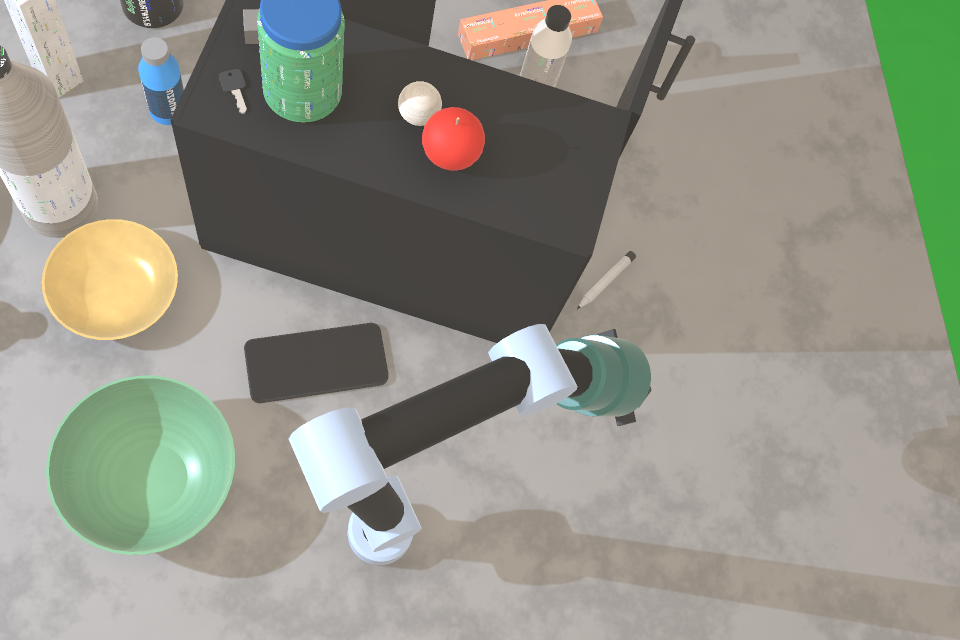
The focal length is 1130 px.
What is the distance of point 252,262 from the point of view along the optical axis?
135.2cm

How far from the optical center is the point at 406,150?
3.646 ft

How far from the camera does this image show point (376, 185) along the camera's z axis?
1093mm

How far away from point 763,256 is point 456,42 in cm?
49.4

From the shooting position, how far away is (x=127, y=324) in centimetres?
130.2

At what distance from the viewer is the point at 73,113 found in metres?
1.398

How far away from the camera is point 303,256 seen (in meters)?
1.291

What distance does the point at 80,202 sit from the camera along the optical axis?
4.254 feet

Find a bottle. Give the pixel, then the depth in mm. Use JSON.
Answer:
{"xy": [548, 47], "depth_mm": 1403}

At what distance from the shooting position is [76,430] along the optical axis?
1.210m

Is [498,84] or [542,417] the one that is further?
[542,417]

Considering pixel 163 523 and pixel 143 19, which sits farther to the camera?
pixel 143 19

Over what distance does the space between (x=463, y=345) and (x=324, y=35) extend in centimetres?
47.9

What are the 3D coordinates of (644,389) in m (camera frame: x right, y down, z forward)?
(0.154, 0.065, 1.055)

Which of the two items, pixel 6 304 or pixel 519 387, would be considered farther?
pixel 6 304

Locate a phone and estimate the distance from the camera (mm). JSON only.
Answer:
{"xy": [315, 362], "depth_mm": 1318}

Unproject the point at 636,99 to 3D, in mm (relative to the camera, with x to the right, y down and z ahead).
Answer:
(162, -228, 1169)

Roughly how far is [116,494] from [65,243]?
11.70 inches

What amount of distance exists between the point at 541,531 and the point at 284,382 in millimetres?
342
